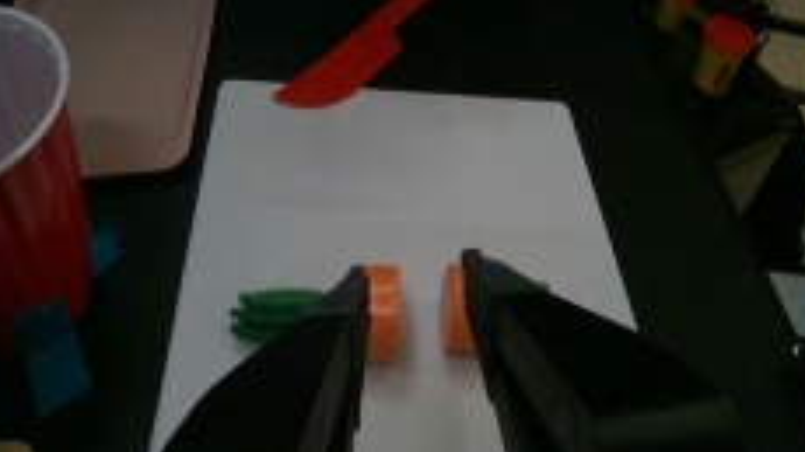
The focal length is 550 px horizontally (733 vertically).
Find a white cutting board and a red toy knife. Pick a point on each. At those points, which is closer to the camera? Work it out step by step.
White cutting board: at (288, 197), depth ≈ 32.0 cm
Red toy knife: at (372, 43), depth ≈ 40.2 cm
Depths: 32.0 < 40.2
Closer to the camera: white cutting board
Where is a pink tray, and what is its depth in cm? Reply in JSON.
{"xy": [134, 19], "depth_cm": 38.2}
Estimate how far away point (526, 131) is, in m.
0.38
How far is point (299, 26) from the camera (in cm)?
40.4
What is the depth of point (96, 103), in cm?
33.8
